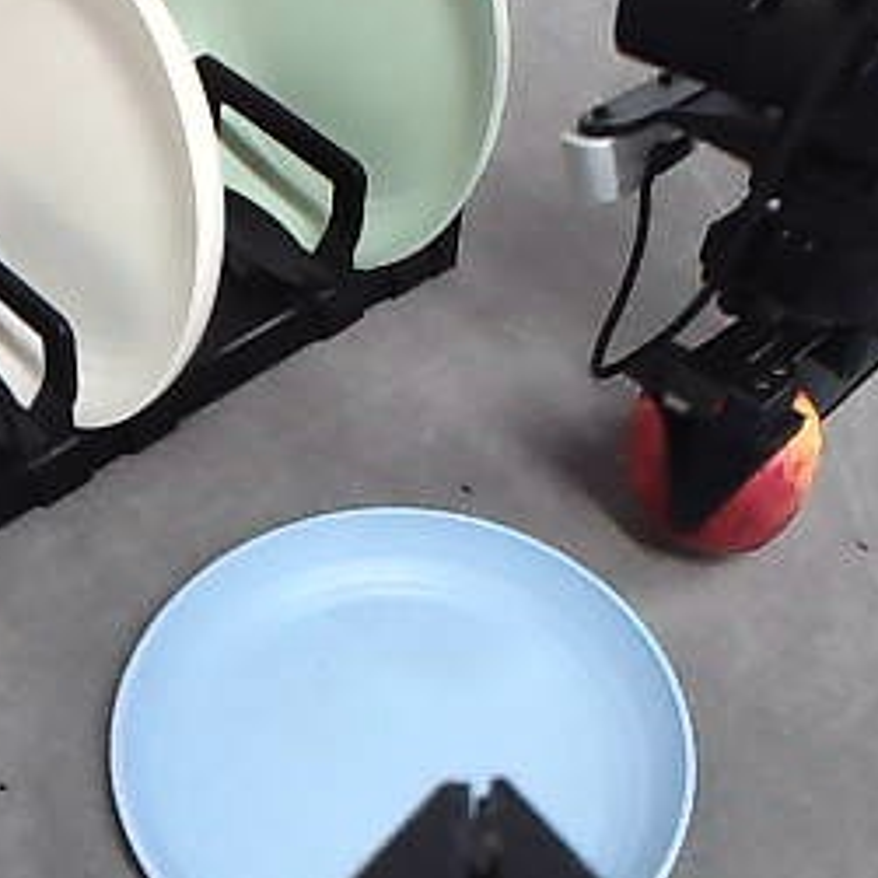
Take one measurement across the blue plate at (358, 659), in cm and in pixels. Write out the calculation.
True span: about 20.1 cm
Edges: (113, 770), (677, 682)
Apparent span = sqrt((677 - 113)^2 + (770 - 682)^2) = 571 px
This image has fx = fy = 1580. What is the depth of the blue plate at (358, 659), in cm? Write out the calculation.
Depth = focal length * true span / apparent span = 1580 * 20.1 / 571 = 55.6 cm
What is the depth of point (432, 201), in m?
0.645
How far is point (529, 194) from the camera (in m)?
0.769
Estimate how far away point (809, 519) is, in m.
0.654
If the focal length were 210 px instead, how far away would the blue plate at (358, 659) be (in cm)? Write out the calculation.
Depth = focal length * true span / apparent span = 210 * 20.1 / 571 = 7.4 cm
